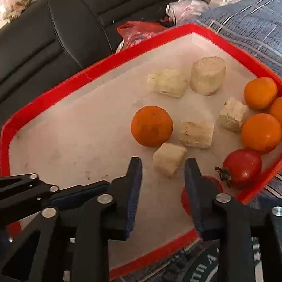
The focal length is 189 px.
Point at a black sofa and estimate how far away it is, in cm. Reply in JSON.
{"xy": [64, 26], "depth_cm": 70.0}
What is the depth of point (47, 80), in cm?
75.0
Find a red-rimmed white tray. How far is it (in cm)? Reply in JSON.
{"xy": [82, 75], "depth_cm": 21.3}
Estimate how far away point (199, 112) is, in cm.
18.4
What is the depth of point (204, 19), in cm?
27.2
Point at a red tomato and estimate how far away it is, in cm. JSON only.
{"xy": [243, 168], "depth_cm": 12.2}
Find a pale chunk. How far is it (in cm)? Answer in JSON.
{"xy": [169, 158], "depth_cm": 14.0}
